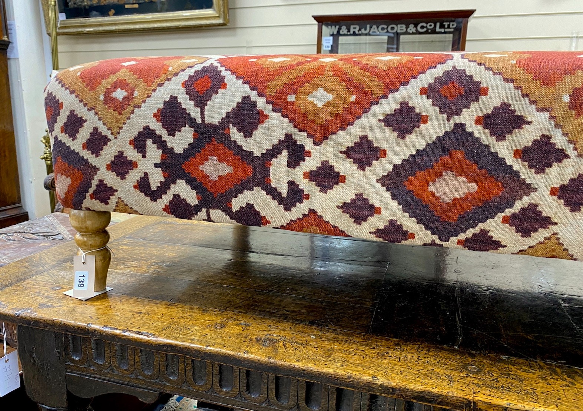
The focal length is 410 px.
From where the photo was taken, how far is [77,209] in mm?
766

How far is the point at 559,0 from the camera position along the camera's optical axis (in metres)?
1.66

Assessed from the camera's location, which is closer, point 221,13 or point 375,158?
point 375,158

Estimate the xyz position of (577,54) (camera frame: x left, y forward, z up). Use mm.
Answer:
(-365, 525, 193)

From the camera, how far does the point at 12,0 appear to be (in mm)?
2367

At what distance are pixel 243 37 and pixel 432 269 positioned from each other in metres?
1.60

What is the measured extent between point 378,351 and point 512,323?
0.29 meters

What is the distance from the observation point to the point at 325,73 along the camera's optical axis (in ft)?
1.95

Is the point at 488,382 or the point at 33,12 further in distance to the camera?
the point at 33,12

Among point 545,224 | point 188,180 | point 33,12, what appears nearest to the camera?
point 545,224

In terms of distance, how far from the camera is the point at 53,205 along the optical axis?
100 inches

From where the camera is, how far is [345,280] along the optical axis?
0.96 meters

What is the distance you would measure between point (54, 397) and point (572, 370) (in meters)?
0.93

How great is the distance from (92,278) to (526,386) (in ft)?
2.51

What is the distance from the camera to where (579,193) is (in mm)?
524

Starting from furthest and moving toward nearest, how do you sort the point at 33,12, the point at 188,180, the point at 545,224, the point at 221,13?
the point at 33,12, the point at 221,13, the point at 188,180, the point at 545,224

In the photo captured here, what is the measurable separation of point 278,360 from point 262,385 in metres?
0.08

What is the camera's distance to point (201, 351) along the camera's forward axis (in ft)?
2.16

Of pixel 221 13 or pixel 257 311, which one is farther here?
pixel 221 13

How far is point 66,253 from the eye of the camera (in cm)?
113

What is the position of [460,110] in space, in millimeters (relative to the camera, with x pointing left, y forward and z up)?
(-223, 543, 125)

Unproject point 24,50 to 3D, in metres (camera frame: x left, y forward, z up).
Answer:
(1.58, 2.43, 0.92)

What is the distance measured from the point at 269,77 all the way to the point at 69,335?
616mm
